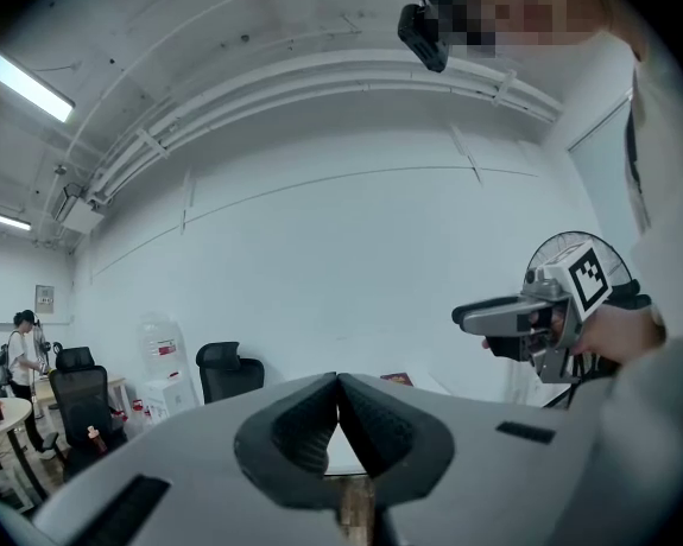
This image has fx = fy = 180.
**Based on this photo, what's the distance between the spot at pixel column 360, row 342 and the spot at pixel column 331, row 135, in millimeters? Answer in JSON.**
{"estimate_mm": 1548}

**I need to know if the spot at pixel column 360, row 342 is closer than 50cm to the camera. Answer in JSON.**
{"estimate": false}

